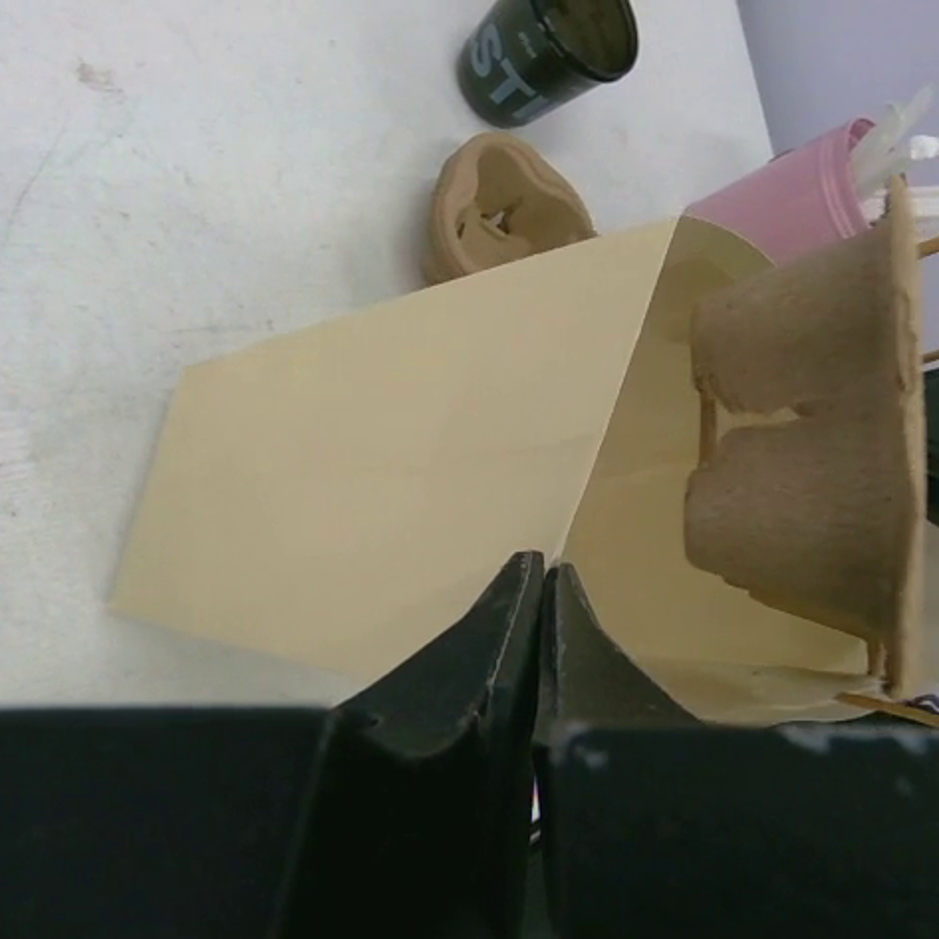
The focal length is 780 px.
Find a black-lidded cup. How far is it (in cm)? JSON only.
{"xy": [536, 54], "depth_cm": 46.7}
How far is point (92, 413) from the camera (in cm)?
35.0
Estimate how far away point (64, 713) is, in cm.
3.4
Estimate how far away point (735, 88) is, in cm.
76.6
